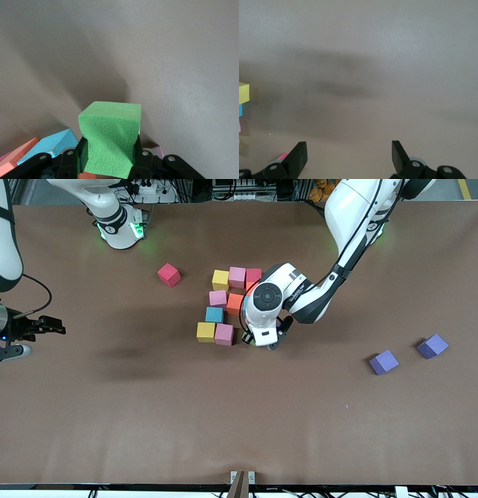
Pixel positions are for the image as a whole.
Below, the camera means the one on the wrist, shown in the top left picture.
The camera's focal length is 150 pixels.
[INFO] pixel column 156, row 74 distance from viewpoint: 207 millimeters
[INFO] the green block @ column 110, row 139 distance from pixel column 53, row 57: 153 millimeters
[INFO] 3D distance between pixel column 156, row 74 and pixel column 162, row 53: 30 millimeters
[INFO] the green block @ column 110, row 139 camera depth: 137 millimeters
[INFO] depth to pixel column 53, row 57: 214 millimeters
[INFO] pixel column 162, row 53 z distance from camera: 199 millimeters
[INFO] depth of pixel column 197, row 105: 214 millimeters
